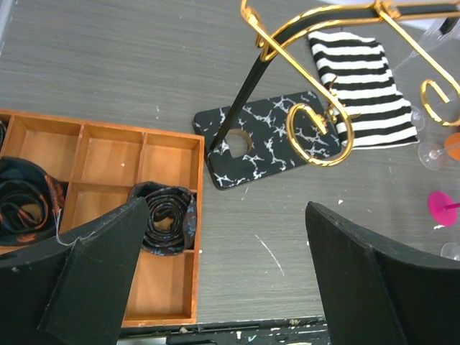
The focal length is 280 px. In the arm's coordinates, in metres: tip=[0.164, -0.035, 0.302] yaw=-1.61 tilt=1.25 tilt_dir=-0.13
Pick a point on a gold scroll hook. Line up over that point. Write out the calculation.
Gold scroll hook: pixel (387, 11)
Going straight down, the gripper lands at: (179, 247)
Error right in the image ~ 0.156 m
Error up in the image ~ 0.199 m
Image right, in the arm's axes = (cos(yaw), sin(yaw)) = (cos(-1.61), sin(-1.61)) = (-0.039, -0.999)
Image up, in the arm's axes = (-sin(yaw), cos(yaw)) = (0.999, -0.039)
Move = error right * image right + error up * image up = 0.156 * (-0.039, -0.999) + 0.199 * (0.999, -0.039) = (0.193, -0.164) m
Target = tip + move = (0.164, -0.035) + (0.193, -0.164) = (0.357, -0.199) m
Distance to move = sqrt(0.193**2 + (-0.164)**2) = 0.253 m
Lined up to begin with (within 0.02 m)? 0.253 >= 0.02, so no
